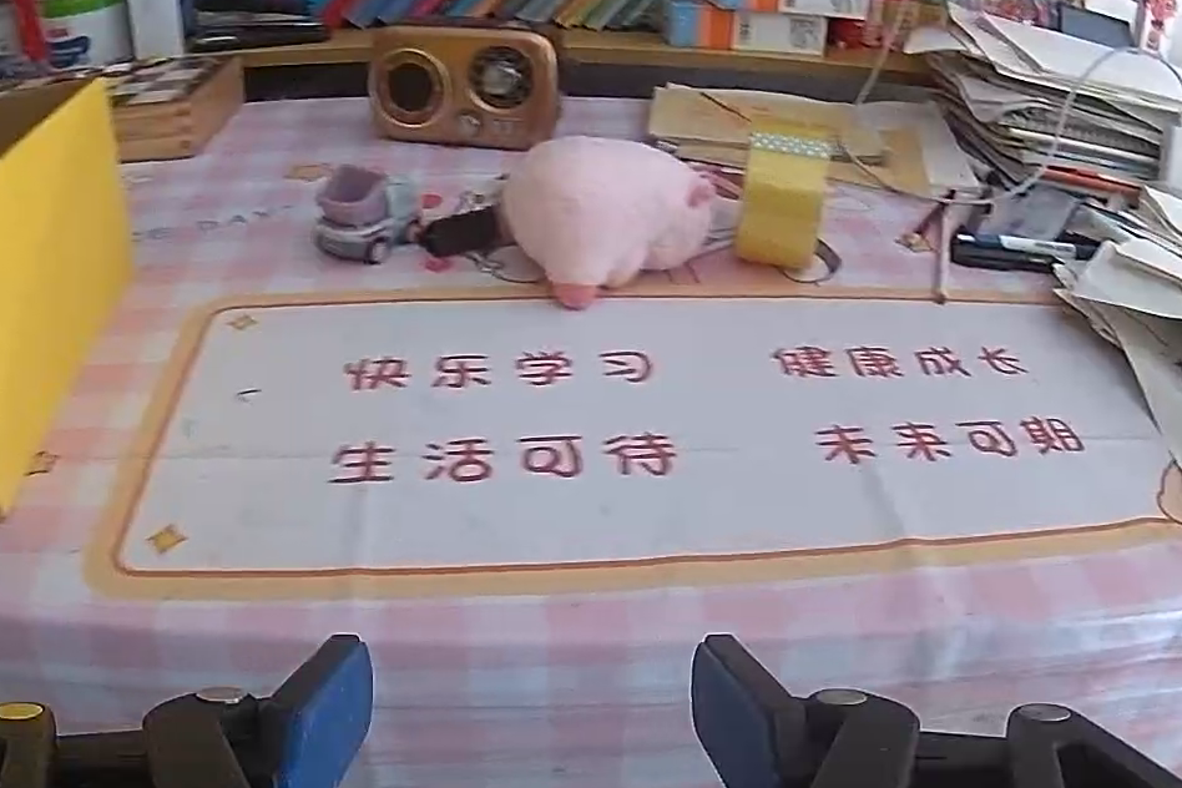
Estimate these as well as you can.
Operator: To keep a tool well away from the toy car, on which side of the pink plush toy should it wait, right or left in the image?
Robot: right
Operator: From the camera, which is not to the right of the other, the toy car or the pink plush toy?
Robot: the toy car
